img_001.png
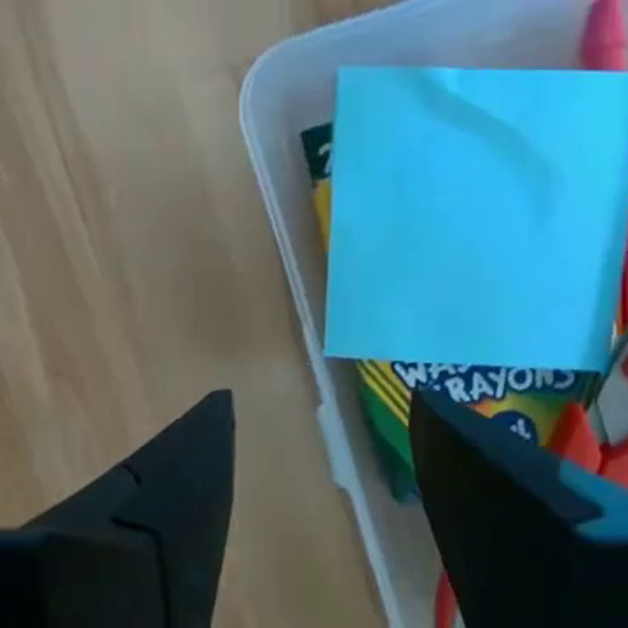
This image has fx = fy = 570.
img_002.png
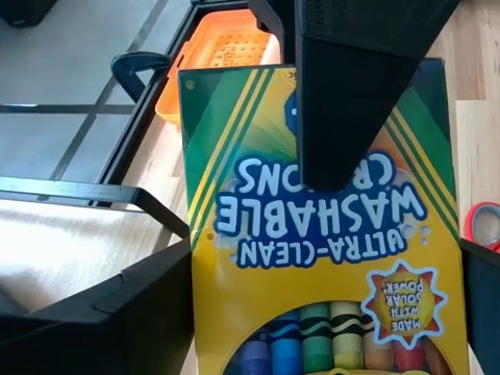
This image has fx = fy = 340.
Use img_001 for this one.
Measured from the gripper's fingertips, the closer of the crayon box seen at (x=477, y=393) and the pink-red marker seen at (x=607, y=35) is the crayon box.
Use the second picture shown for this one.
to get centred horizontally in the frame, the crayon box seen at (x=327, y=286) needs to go left.
